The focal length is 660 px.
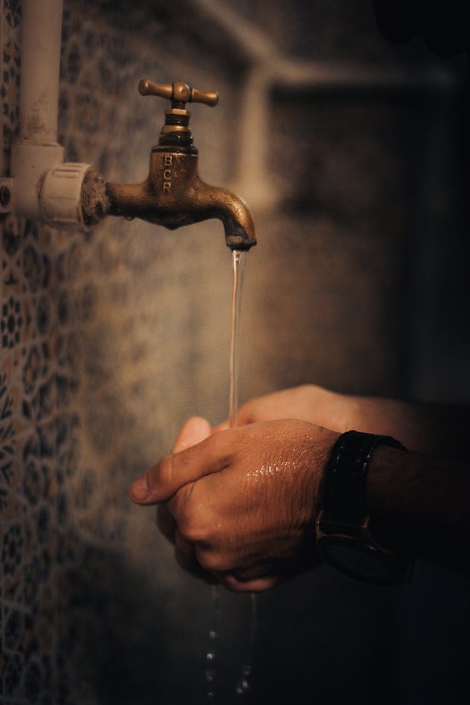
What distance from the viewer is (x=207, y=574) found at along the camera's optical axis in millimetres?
722

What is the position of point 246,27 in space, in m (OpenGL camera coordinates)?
(0.02, 0.53, -1.08)

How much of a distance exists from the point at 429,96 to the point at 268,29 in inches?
13.2

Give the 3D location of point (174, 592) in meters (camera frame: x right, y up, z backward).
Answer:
(-0.10, -0.40, -1.10)

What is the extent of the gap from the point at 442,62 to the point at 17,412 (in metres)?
1.08

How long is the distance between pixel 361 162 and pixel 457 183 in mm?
203

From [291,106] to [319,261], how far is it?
290 millimetres

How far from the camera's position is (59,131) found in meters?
0.67

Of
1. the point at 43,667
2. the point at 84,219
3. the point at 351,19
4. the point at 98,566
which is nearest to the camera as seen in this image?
the point at 84,219

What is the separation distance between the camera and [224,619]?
47.3 inches

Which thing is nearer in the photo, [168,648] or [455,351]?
[168,648]

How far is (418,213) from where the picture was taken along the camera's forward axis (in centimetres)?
128

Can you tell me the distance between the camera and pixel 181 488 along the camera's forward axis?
65cm

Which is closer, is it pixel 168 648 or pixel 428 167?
pixel 168 648

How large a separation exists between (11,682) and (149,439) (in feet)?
1.35

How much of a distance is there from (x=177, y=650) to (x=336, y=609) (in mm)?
375

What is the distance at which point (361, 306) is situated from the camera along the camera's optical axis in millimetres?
1274

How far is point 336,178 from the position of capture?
1248 mm

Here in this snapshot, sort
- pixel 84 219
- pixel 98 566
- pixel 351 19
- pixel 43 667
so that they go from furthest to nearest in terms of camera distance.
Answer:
pixel 351 19, pixel 98 566, pixel 43 667, pixel 84 219

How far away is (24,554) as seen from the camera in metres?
0.68

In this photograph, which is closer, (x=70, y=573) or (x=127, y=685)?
(x=70, y=573)

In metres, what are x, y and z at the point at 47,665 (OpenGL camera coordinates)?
(-0.21, -0.36, -0.75)

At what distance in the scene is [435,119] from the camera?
1283mm
